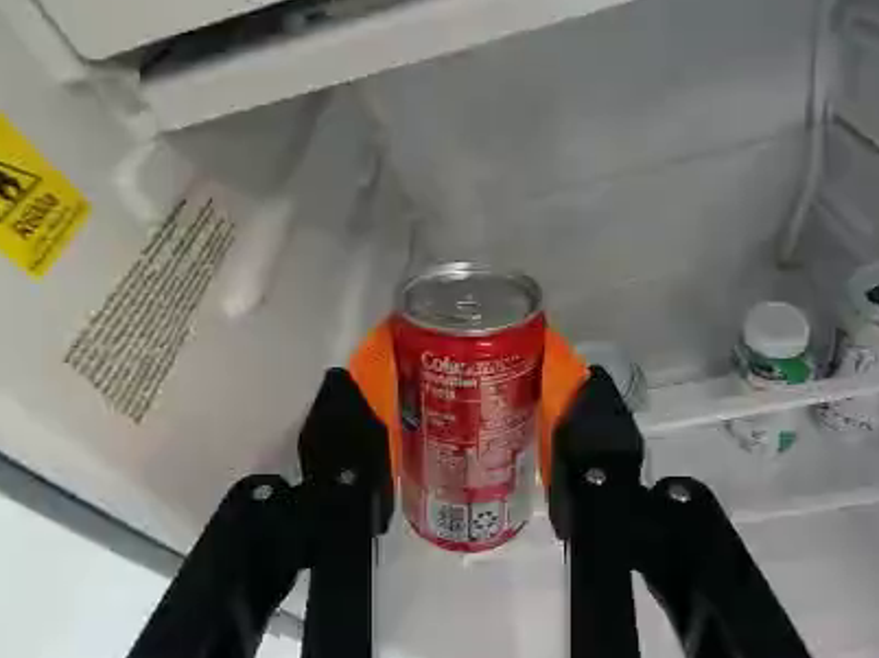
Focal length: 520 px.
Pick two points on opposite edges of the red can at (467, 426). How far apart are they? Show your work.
Physical size ≈ 11.0 cm
Opposite edges: (467, 263), (467, 551)
Size in pixels = 551 - 263 = 288 px
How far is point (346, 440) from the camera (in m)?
0.13
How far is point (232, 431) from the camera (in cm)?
19.3
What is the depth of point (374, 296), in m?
0.36
